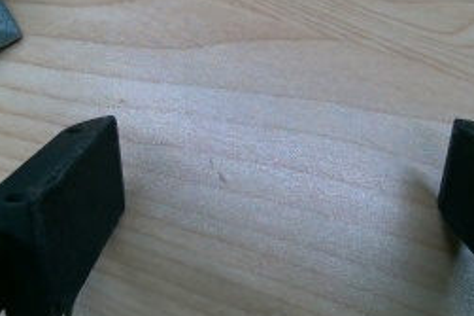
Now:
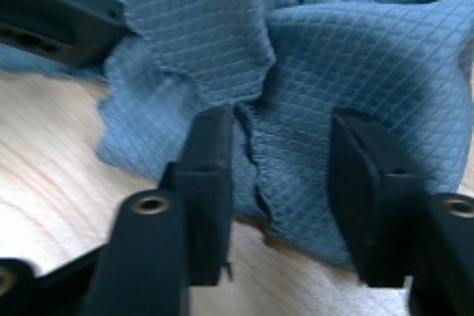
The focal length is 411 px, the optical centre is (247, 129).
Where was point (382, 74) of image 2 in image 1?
out of view
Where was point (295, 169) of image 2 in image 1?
out of view
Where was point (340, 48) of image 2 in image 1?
out of view
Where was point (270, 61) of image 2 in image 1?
out of view
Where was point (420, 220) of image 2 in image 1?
on the gripper
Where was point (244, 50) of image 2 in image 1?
out of view
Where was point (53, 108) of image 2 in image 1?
out of view
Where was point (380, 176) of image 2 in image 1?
on the gripper
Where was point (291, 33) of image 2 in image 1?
out of view
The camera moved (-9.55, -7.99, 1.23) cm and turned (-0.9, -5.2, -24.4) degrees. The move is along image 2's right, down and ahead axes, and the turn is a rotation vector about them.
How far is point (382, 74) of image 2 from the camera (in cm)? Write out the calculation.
In image 1: out of view, so can't triangulate
Depth: about 8.3 cm
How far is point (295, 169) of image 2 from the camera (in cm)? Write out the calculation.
In image 1: out of view, so can't triangulate
Depth: about 9.8 cm
